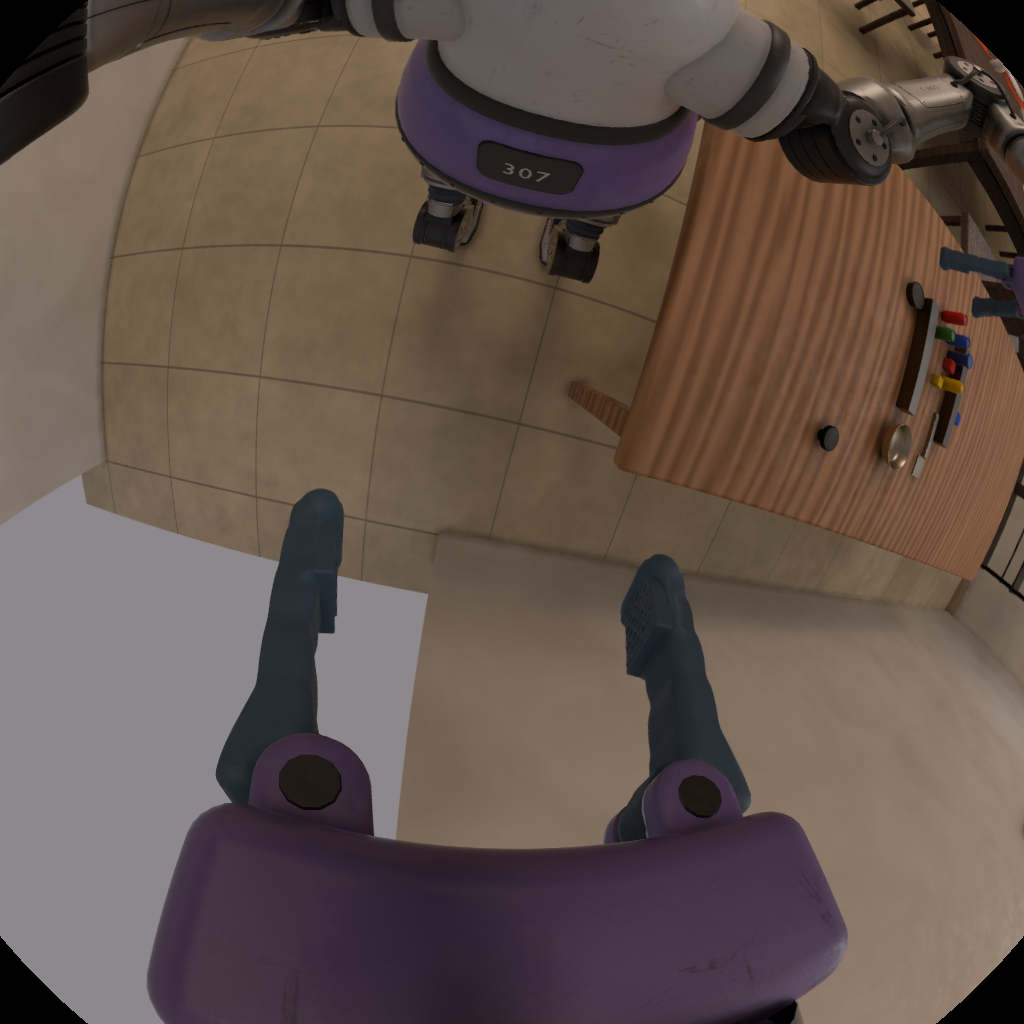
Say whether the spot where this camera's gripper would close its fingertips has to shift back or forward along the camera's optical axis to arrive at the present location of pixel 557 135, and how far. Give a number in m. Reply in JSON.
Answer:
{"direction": "forward", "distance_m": 0.123}

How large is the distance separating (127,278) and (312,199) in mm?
974

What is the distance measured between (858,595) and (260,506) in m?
3.566

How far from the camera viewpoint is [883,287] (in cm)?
56.4

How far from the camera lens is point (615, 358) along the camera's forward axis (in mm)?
1321

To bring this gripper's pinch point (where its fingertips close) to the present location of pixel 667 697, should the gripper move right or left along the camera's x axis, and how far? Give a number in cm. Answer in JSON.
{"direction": "right", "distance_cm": 4.5}

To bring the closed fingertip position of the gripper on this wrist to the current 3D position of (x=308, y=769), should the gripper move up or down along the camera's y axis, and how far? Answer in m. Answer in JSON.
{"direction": "down", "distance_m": 0.021}

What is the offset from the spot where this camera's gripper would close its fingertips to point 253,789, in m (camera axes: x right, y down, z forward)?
(-0.029, 0.023, -0.097)

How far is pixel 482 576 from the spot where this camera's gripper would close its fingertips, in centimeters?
123.4

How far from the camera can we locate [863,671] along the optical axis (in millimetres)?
1250

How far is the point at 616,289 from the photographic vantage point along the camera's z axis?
1.213 metres

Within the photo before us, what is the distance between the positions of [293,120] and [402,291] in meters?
0.908

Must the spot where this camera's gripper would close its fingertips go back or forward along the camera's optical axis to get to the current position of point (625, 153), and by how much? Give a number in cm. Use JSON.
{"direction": "forward", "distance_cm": 14.8}

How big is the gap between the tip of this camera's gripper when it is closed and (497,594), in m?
1.169

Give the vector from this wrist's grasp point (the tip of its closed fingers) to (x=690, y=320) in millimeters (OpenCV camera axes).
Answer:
(327, -360, 479)

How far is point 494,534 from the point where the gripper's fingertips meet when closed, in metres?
1.454

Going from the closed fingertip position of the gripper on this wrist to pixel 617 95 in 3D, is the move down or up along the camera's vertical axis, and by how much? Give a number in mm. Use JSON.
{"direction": "up", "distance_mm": 354}

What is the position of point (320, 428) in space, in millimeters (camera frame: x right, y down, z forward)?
(-709, -309, 1347)

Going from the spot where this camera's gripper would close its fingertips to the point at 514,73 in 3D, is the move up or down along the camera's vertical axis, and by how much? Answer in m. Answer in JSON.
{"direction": "up", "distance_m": 0.368}

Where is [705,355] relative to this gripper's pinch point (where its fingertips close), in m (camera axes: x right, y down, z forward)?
(0.364, -0.305, 0.508)
